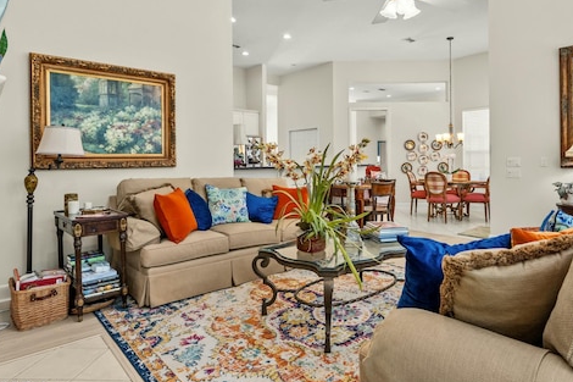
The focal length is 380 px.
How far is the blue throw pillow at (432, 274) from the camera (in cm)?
122.8
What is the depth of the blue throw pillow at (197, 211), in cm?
346.3
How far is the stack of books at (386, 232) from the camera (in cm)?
294.5
